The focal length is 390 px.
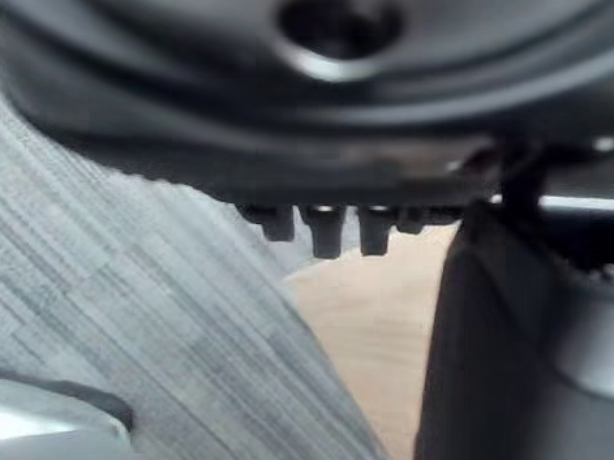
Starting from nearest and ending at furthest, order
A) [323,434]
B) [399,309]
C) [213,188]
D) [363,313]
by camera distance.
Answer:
[213,188] → [399,309] → [363,313] → [323,434]

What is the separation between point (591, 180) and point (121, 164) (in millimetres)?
69

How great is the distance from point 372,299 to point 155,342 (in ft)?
1.054

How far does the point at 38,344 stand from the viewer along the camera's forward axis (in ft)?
1.693

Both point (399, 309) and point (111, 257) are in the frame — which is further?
point (111, 257)

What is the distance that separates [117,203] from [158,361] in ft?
0.732

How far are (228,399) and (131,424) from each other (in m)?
0.123

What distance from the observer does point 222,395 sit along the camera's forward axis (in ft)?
1.887

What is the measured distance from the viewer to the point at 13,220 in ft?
1.750

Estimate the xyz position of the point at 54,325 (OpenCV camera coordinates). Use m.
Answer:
(-0.310, 0.120, 0.525)

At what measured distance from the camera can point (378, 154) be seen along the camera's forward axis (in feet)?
0.172

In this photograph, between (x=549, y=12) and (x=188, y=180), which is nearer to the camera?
(x=549, y=12)

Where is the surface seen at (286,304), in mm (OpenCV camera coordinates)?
(-32, 122, 635)

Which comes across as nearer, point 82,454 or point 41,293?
point 82,454

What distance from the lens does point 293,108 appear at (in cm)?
4.8

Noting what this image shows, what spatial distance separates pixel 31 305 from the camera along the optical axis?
0.521 m

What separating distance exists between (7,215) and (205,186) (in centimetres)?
57.9

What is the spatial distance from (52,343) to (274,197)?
0.566 metres

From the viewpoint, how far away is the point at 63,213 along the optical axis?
553 millimetres

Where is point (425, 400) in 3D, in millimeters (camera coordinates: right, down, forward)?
(22, 32, 69)

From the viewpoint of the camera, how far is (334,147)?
52mm

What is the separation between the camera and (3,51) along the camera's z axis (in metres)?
0.070

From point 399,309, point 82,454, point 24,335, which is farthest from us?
point 24,335
